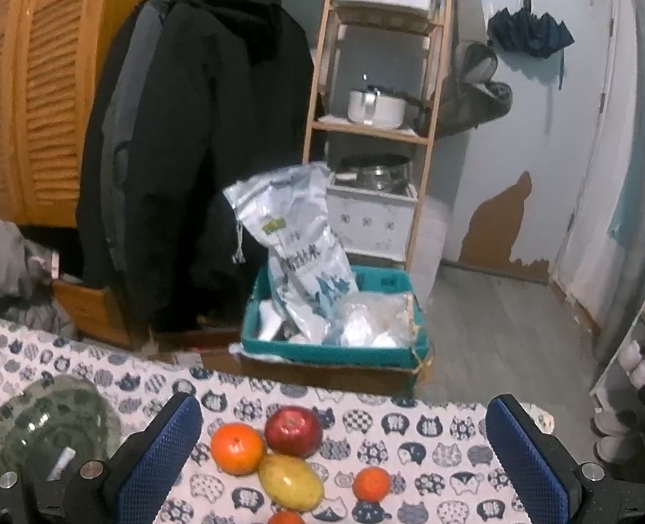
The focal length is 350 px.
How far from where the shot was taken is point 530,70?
1195mm

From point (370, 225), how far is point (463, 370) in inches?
25.17

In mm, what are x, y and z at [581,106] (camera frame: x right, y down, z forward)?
(1235, -815, 1214)

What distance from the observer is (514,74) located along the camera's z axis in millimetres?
1223

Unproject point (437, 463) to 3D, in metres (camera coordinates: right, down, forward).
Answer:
(0.151, 0.265, 0.385)

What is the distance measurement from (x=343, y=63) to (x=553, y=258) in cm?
149.2

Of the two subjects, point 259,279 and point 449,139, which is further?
point 449,139

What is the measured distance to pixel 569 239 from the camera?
59.45 inches

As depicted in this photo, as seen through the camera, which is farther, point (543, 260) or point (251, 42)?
point (543, 260)

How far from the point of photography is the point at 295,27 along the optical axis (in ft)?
2.750

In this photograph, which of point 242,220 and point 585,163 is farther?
point 585,163

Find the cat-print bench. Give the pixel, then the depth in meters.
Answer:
(442, 504), 0.332 meters

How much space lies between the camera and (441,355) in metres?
1.137

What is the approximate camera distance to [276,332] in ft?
2.207

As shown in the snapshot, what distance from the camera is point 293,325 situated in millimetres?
686

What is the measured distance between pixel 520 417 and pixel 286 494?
313 millimetres

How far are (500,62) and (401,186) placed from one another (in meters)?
0.956

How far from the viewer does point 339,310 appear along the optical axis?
66.4 centimetres
